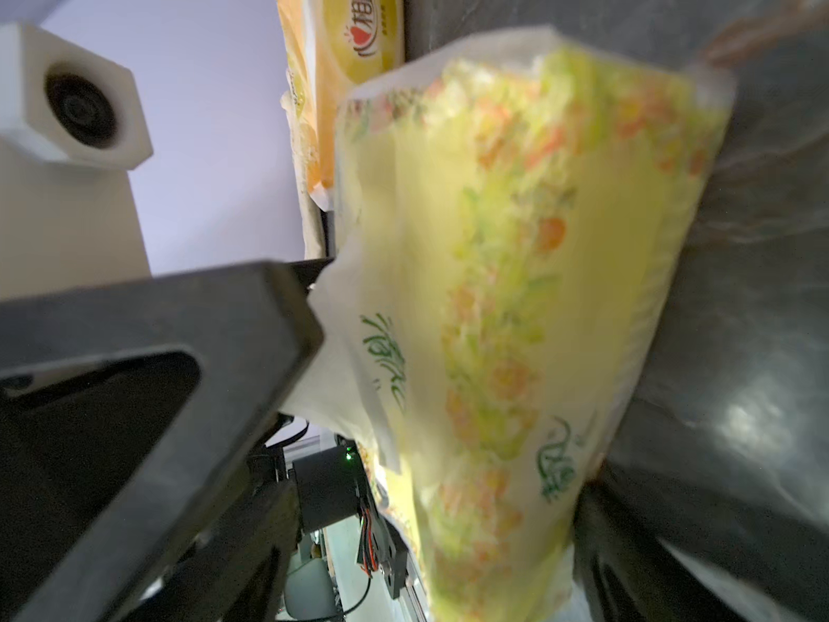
Fingertips to the orange-yellow tissue pack near (528, 151): how far? (in meters)

About 0.085 metres.

